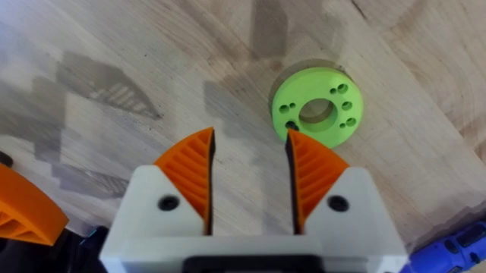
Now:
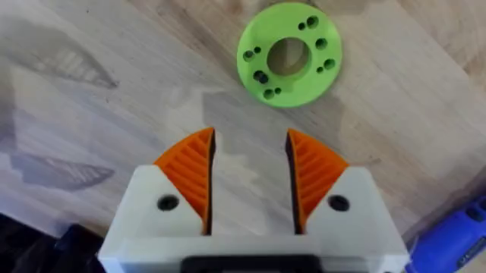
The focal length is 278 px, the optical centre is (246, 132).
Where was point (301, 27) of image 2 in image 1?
[332, 92]
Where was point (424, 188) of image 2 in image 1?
[413, 221]
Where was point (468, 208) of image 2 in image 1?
[446, 241]
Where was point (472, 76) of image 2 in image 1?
[465, 138]
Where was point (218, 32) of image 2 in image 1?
[258, 84]
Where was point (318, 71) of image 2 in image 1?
[341, 126]
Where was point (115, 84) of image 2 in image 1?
[160, 116]
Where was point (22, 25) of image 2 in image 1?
[84, 60]
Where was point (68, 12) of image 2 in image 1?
[128, 54]
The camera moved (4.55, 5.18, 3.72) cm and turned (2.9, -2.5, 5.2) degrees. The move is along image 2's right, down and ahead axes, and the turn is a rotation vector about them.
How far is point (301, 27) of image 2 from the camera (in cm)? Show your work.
In image 1: (332, 92)
Lens distortion: small
With the camera's turn undone = (332, 92) rotated by (-2.9, 2.5, -5.2) degrees = (341, 98)
Parallax in y = 98 - 27 = 71 px
Pixels from centre = 98 - 132 = -34 px
Depth = (focal length * move down - pixels from centre * move ahead) / parallax = (278 * 5.18 - (-34) * 3.72) / 71 = (1440.04 - (-126.48)) / 71 = 1566.52 / 71 = 22.1 cm
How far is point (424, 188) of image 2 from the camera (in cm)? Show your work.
In image 1: (413, 221)
Lens distortion: small
With the camera's turn undone = (413, 221) rotated by (-2.9, 2.5, -5.2) degrees = (441, 223)
Parallax in y = 223 - 188 = 35 px
Pixels from centre = 223 - 132 = 91 px
Depth = (focal length * move down - pixels from centre * move ahead) / parallax = (278 * 5.18 - 91 * 3.72) / 35 = (1440.04 - 338.52) / 35 = 1101.52 / 35 = 31.5 cm
